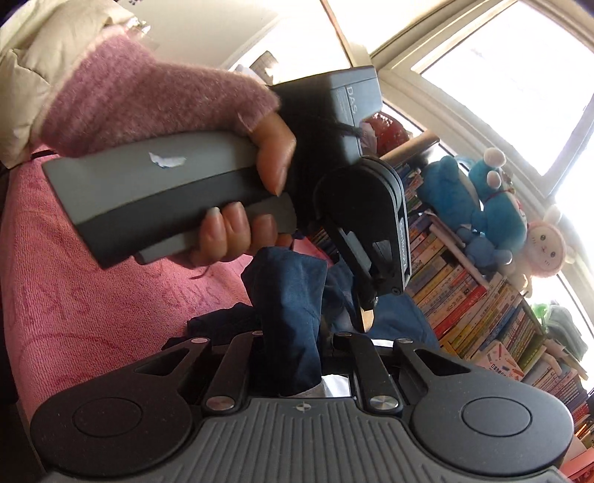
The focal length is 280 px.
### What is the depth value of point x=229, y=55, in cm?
It's about 49.3 centimeters away.

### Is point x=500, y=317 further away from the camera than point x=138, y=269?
Yes

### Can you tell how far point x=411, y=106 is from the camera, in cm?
Looks like 76.2 centimeters.

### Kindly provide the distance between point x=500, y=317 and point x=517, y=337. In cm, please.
Estimated: 7.4 centimeters.

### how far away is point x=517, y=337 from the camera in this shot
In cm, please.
It's about 49.4 centimeters away.

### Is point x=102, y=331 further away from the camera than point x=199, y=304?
No

